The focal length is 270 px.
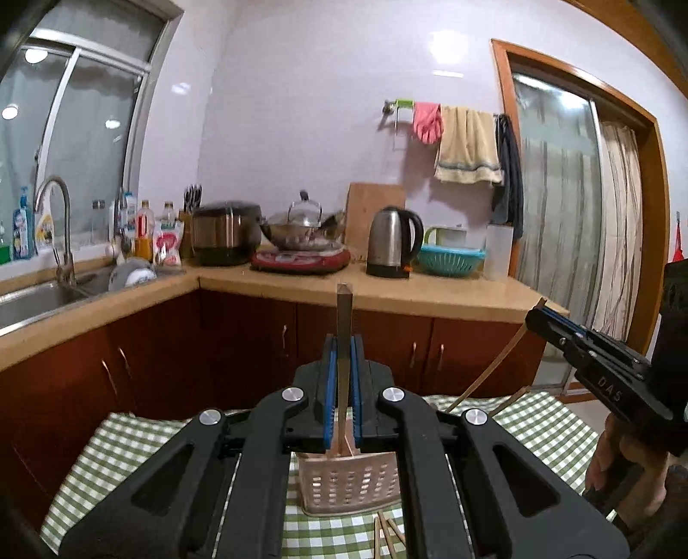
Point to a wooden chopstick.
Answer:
(344,313)

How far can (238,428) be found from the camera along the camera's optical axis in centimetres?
6.7

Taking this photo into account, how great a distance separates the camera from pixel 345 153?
1150 mm

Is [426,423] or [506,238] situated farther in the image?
[506,238]

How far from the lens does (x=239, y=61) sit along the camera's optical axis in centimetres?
115.1

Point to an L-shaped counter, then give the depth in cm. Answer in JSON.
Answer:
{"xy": [429, 290], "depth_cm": 72.9}

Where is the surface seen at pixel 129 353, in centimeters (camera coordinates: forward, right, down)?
(49.2, -55.0, 19.3)

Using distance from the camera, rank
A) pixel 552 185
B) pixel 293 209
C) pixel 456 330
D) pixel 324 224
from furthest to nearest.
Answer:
pixel 552 185
pixel 293 209
pixel 324 224
pixel 456 330

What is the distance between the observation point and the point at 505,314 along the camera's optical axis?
58.1cm

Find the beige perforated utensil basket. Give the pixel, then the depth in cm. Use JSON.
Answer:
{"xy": [348, 484], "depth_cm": 23.5}

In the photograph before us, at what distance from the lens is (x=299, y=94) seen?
3.719 ft

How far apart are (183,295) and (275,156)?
857 mm

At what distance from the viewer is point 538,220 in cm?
120.8

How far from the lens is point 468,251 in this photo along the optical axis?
0.846 meters

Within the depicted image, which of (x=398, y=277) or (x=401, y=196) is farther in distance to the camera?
(x=401, y=196)

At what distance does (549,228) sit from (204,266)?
1766mm

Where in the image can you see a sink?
(33, 302)

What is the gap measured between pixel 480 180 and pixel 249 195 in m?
1.119

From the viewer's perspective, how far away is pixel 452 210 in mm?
1096

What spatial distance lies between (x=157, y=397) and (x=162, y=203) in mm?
882

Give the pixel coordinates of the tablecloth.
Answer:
(128,451)

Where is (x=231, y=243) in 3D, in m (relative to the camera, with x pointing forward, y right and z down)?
(0.896, -0.410, -0.126)
